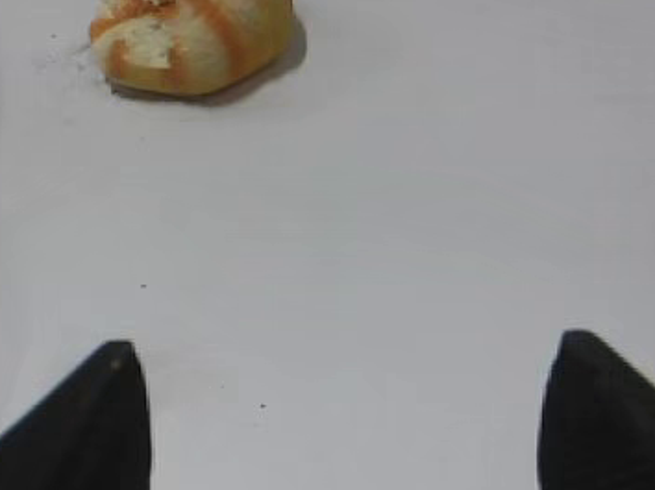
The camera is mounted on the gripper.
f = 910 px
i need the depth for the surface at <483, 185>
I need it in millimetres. 418
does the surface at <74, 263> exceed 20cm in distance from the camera yes
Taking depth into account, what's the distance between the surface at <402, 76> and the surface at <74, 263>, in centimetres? 18.7
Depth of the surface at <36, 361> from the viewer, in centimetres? 38.1
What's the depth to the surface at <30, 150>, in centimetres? 45.2
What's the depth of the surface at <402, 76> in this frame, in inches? 18.4
